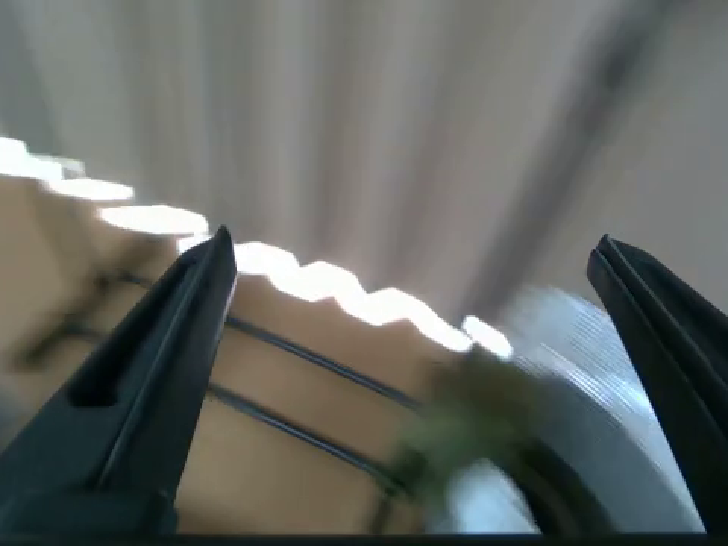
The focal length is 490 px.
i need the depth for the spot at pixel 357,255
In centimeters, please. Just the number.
108.1
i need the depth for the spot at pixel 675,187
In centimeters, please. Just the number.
74.6
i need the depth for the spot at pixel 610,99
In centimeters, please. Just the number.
68.0
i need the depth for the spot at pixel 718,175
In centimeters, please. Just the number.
71.1
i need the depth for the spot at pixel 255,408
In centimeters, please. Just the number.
93.2
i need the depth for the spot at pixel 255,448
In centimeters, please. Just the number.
89.4
